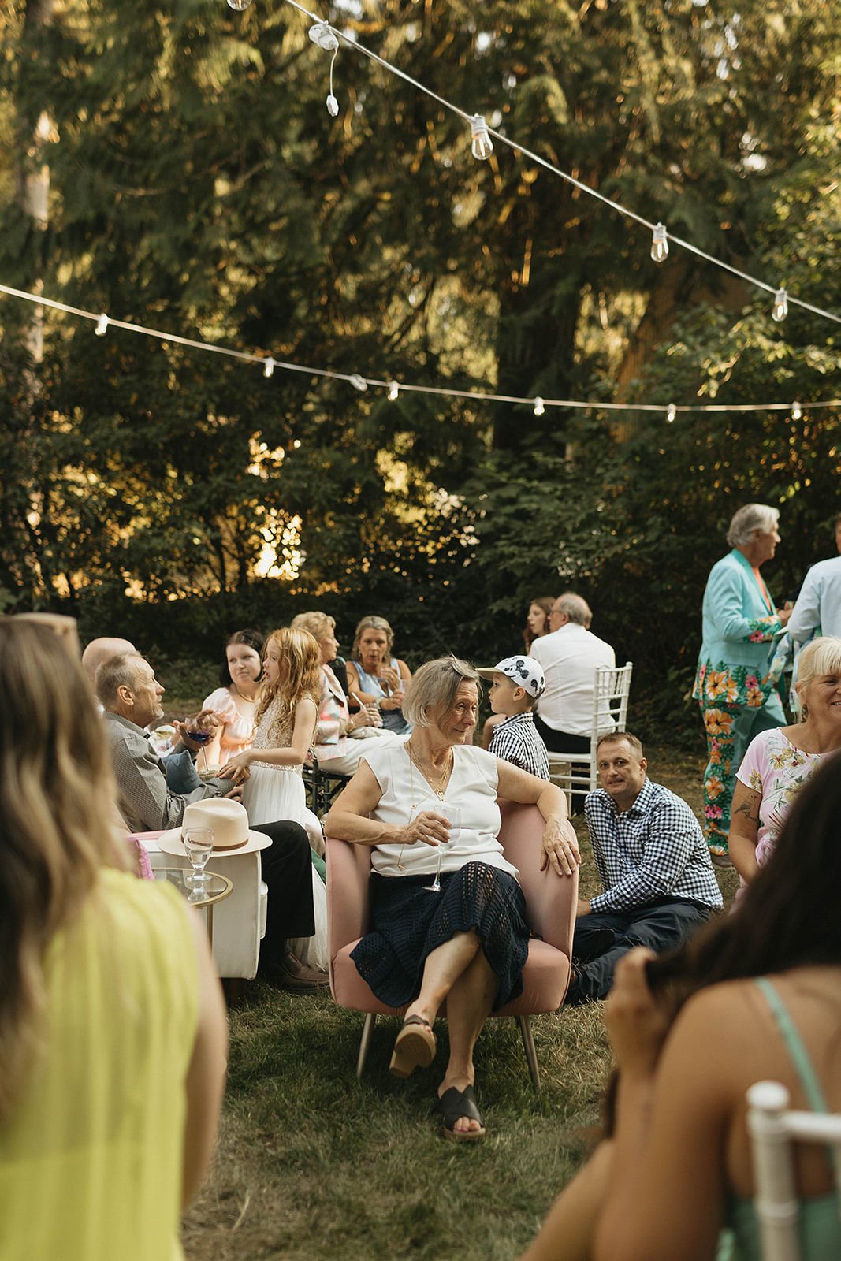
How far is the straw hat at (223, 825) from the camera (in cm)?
316.4
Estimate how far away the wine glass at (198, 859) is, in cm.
279.9
